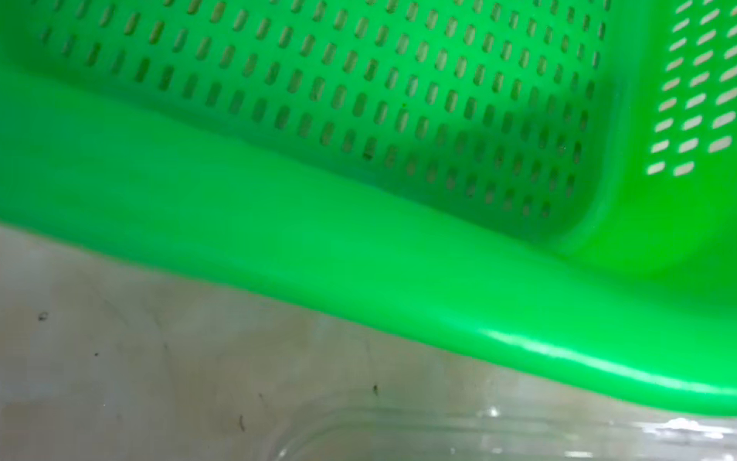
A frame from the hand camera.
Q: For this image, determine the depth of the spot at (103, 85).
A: approx. 16.3 centimetres
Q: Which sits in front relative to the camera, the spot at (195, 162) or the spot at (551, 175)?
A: the spot at (195, 162)
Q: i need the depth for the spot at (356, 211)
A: approx. 6.6 centimetres
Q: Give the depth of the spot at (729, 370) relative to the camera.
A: approx. 6.2 centimetres
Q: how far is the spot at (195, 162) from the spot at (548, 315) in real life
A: approx. 4.6 centimetres
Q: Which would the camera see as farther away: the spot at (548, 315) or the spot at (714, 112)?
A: the spot at (714, 112)
